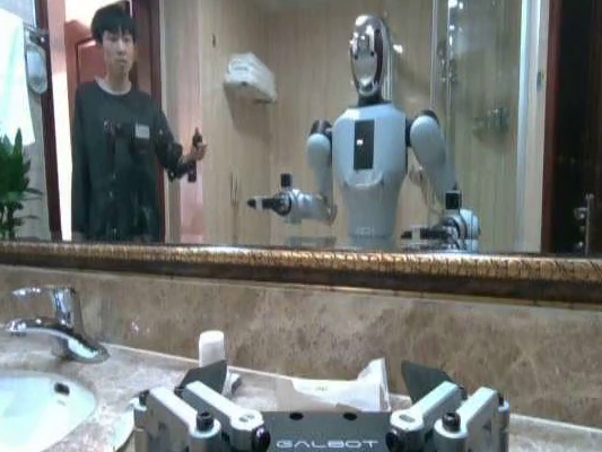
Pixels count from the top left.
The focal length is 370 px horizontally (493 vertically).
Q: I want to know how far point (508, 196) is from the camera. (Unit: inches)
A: about 96.6in
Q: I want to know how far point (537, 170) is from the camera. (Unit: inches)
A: about 73.5in
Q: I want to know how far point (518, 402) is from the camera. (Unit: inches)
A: about 20.8in
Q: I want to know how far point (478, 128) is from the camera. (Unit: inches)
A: about 100.5in
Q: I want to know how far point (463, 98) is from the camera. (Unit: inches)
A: about 101.8in
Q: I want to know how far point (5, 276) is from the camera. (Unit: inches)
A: about 37.9in
